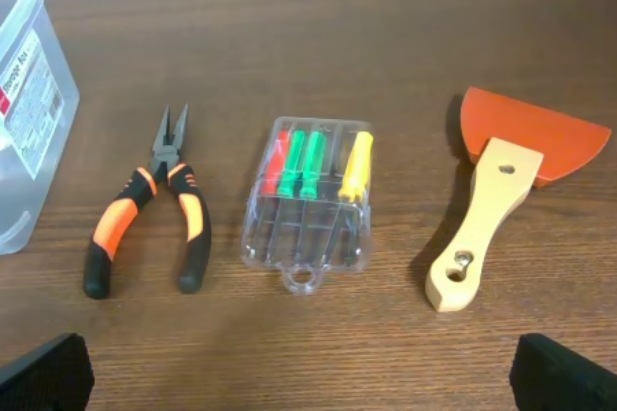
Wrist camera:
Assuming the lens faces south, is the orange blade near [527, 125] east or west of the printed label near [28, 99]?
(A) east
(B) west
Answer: B
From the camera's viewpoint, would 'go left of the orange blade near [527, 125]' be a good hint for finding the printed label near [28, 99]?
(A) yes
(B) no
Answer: A
